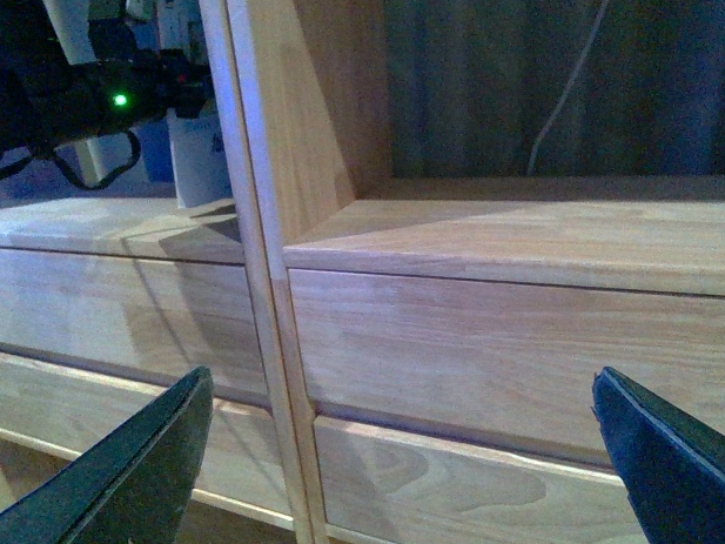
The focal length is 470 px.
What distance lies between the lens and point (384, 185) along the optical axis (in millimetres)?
607

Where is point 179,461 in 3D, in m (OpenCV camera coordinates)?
(-0.033, 0.034, 0.084)

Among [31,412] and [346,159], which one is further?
[31,412]

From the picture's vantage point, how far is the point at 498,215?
1.387ft

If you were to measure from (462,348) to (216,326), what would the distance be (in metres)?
0.234

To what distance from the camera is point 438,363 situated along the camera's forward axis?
370 mm

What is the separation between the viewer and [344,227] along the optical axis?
1.397 feet

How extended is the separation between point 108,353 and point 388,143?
43.7 centimetres

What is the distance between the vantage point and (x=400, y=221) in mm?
430

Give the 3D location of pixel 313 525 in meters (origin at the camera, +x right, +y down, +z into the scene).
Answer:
(-0.054, 0.276, 0.501)

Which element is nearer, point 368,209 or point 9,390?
point 368,209

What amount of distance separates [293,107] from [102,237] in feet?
0.786

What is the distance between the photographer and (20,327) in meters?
0.573

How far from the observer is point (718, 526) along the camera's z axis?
0.226 feet

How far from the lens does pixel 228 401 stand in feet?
1.639

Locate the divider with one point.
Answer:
(239,168)

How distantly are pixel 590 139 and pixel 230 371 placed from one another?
0.528 m

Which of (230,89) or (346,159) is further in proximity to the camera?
(346,159)
